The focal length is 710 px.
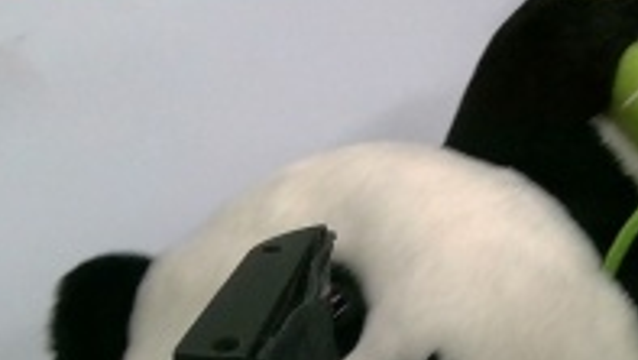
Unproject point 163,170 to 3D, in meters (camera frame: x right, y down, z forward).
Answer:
(-0.057, -0.003, 0.286)

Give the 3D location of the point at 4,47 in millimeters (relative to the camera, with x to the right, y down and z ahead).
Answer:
(-127, -54, 327)

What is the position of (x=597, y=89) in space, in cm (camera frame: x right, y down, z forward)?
(6.9, -2.3, 16.8)

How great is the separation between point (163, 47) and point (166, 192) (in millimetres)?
84

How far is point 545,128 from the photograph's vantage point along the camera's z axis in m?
0.173

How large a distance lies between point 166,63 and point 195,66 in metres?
0.012

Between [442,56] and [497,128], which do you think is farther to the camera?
[442,56]

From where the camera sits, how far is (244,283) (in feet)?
0.284

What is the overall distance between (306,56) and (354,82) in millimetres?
27

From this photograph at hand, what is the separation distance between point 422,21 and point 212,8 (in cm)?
10.1

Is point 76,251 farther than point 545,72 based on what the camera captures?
Yes

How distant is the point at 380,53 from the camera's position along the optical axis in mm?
341

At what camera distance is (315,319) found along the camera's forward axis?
0.089 meters

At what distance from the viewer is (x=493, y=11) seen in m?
0.371

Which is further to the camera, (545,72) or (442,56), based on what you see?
(442,56)

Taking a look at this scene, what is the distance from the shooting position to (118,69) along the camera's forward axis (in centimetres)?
32.2

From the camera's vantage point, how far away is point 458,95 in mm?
326

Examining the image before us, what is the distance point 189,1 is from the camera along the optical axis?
356 mm

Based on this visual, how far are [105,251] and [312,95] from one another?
0.111m

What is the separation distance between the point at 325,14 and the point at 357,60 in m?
0.036

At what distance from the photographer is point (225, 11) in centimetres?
35.3
